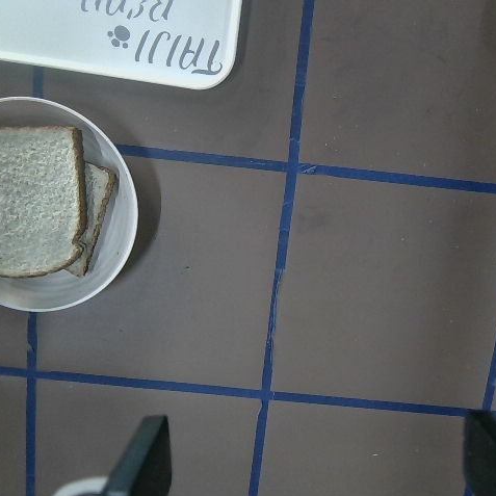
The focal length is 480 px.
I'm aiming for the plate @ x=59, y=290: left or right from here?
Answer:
I'm going with left.
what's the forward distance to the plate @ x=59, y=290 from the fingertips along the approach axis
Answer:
12.2 inches along the approach axis.
